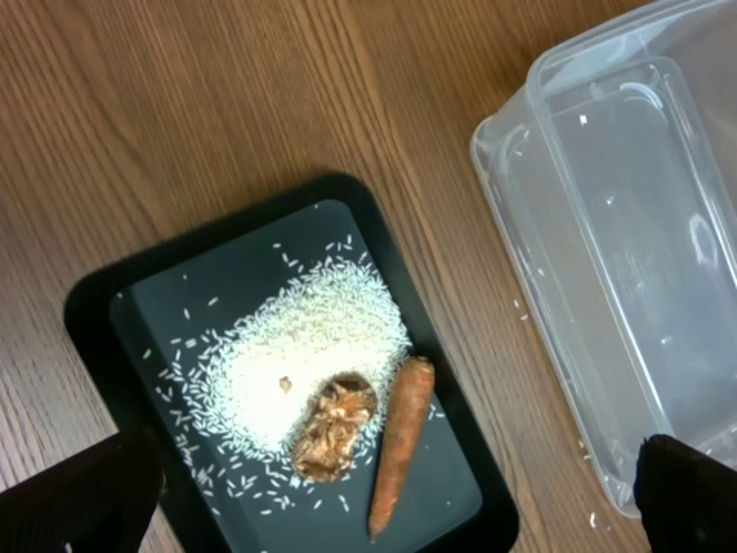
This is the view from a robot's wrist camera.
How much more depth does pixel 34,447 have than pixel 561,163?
~5.3 centimeters
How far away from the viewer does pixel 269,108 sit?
~33.8 centimeters
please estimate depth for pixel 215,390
~32.6 centimeters
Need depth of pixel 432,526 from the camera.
~34.7 centimeters
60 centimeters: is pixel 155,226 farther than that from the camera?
No
